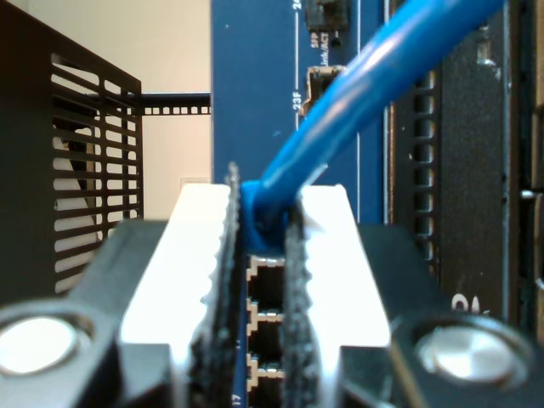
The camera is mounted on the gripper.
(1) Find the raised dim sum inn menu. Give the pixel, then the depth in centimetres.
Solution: I can't tell, because I don't see any raised dim sum inn menu.
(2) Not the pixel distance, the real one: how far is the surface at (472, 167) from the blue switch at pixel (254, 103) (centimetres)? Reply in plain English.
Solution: The distance from the surface at (472, 167) to the blue switch at pixel (254, 103) is 5.6 centimeters.
